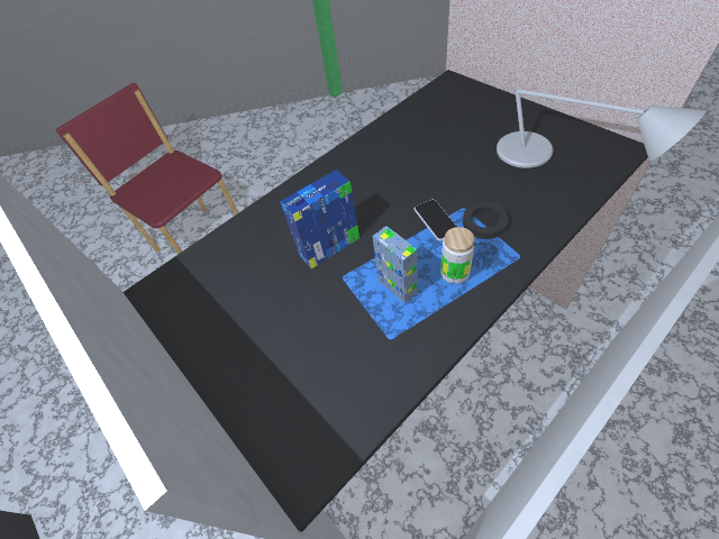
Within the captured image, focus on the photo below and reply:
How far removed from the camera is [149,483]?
13.48 inches

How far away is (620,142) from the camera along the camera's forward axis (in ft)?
4.108

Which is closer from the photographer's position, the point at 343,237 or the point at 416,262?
the point at 416,262

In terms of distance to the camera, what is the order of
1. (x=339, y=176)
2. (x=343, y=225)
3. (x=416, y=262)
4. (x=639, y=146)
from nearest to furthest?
1. (x=416, y=262)
2. (x=339, y=176)
3. (x=343, y=225)
4. (x=639, y=146)

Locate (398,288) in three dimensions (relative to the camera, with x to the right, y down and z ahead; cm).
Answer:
(9.1, 4.4, 97.2)

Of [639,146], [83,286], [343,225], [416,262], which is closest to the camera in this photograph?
[83,286]

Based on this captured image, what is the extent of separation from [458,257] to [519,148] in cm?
54.1

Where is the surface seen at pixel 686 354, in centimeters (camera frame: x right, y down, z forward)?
(140.6, 36.4, 177.9)

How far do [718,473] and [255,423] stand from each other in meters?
1.712

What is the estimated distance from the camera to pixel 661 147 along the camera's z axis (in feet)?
3.082

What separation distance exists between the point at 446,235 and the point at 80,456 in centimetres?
188.1

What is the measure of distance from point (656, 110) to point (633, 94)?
0.287 m

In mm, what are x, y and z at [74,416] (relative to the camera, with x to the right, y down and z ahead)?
(-1317, 678, 1916)

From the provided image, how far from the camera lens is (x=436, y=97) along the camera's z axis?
149.5cm

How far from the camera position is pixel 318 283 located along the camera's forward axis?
1063 millimetres

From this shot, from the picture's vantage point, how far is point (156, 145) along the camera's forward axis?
2.192 m

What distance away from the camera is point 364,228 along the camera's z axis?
1.158 metres

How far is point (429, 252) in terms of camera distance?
1.083 m

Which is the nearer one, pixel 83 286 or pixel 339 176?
pixel 83 286

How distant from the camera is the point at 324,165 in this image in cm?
133.7

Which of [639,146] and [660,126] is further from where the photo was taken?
[639,146]

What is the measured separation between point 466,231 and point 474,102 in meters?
0.736

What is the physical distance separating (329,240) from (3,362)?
6.974 ft
